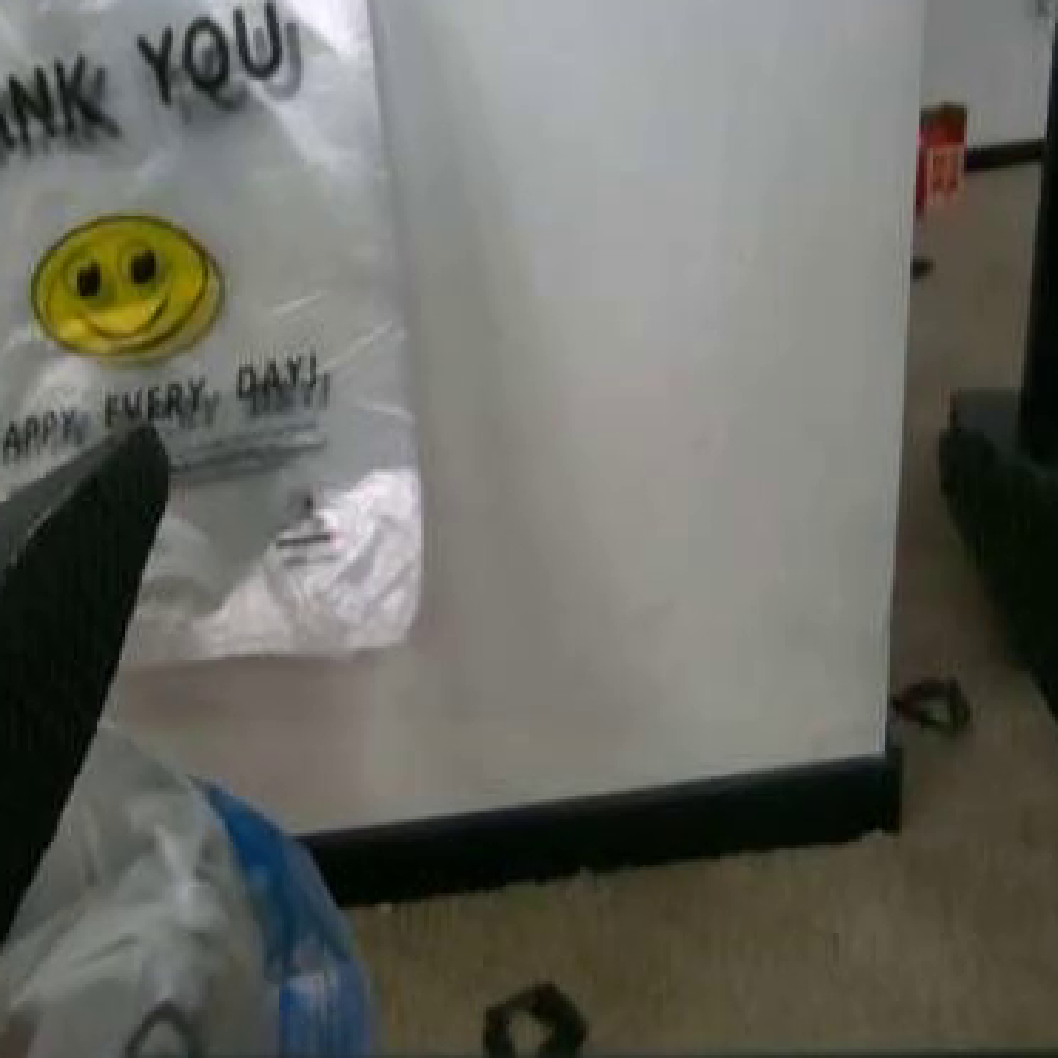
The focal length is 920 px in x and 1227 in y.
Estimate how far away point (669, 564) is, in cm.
64.3
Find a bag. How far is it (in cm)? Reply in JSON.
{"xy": [92, 155], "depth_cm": 51.8}
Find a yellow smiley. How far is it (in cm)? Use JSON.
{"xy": [129, 288], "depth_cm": 53.3}
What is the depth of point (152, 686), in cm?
63.6
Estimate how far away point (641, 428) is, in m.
0.62
